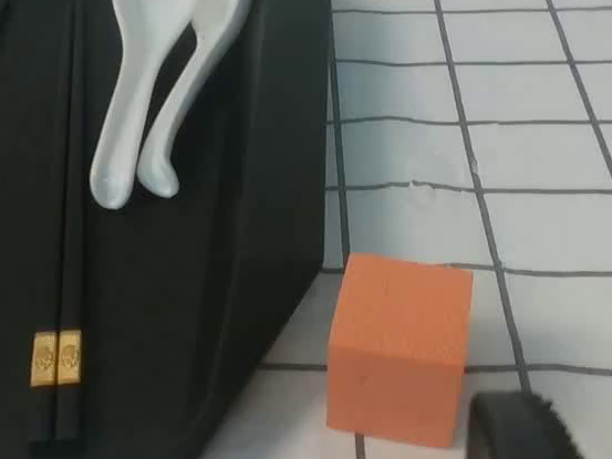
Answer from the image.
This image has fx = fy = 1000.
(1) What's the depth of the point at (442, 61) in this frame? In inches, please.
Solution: 16.7 in
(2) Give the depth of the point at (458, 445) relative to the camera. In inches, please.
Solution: 10.9 in
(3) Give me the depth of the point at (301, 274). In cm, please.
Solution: 30.1 cm
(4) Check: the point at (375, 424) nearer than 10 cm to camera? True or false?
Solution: False
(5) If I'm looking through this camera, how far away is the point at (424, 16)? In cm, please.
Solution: 45.1 cm
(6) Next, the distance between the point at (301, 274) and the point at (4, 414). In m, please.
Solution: 0.096 m
